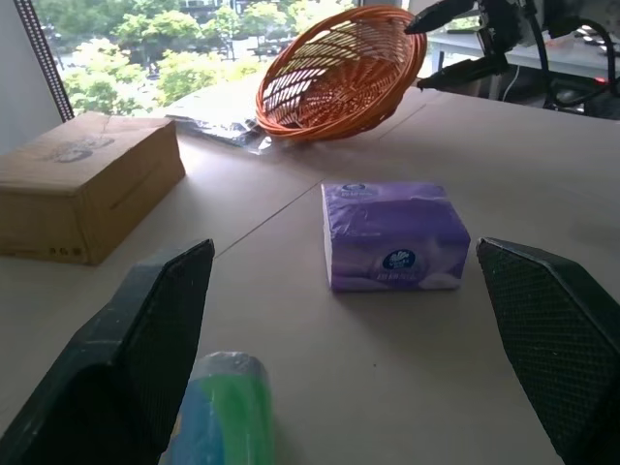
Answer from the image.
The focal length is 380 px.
From the spot at column 170, row 356, how far is the spot at column 117, row 201?
Options: 131.1 centimeters | 66.4 centimeters | 33.6 centimeters | 17.0 centimeters
Answer:
33.6 centimeters
Which is nearer to the camera, would you say: the spot at column 356, row 199 or the spot at column 170, row 356?
Options: the spot at column 356, row 199 | the spot at column 170, row 356
Answer:
the spot at column 170, row 356
How far is the spot at column 548, row 360 from where the picture was taken?
Options: 7.2 centimeters | 4.9 centimeters
Answer:
7.2 centimeters
